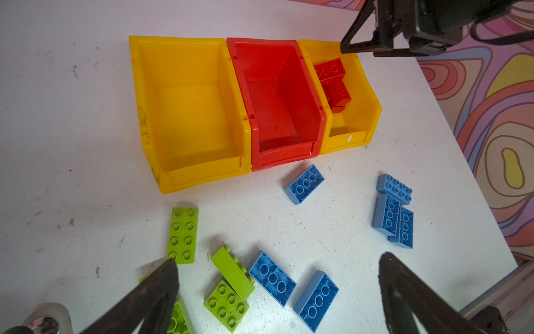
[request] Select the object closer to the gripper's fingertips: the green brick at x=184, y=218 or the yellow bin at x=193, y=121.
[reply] green brick
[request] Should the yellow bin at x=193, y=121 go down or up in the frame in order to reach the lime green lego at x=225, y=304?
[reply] down
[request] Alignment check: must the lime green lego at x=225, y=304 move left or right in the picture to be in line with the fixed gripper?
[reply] right
